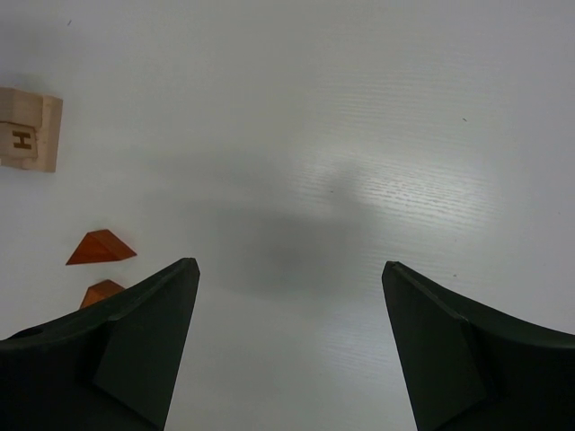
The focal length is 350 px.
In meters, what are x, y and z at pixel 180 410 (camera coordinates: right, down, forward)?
(-0.118, 0.198, 0.362)

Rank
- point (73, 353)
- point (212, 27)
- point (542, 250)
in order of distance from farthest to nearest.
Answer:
point (212, 27) > point (542, 250) > point (73, 353)

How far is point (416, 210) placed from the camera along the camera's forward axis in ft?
1.020

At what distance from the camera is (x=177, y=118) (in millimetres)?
333

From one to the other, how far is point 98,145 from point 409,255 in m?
0.316

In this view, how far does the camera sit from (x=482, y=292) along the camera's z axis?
1.015 feet

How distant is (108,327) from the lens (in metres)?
0.079

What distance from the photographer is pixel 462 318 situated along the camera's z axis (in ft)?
0.277

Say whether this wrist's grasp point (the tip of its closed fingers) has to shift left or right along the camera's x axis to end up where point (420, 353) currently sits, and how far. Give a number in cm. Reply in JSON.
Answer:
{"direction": "right", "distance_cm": 4.1}

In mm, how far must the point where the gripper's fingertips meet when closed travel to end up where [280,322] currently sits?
205

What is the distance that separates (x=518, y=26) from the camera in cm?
28.6

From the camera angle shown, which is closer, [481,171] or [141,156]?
[481,171]

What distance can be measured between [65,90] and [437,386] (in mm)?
406

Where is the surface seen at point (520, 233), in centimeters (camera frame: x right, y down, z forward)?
(19.4, 1.2, 30.0)

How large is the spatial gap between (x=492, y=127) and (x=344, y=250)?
0.537 ft

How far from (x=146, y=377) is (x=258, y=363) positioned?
264mm

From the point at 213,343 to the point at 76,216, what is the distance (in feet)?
0.623

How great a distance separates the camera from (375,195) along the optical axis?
31.4cm

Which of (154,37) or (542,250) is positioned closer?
(542,250)

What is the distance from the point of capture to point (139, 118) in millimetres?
339

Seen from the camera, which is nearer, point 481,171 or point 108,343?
point 108,343

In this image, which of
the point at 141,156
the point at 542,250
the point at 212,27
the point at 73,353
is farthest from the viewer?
the point at 141,156

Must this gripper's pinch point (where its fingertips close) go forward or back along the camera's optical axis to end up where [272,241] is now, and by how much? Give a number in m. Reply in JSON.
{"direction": "forward", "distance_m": 0.183}

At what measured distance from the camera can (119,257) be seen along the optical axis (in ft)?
1.077

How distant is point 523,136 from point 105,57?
386 millimetres

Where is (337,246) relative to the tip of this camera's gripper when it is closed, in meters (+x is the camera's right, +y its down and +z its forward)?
(0.042, 0.003, 0.175)

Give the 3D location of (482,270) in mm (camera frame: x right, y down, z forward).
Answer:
(166, 45, 308)
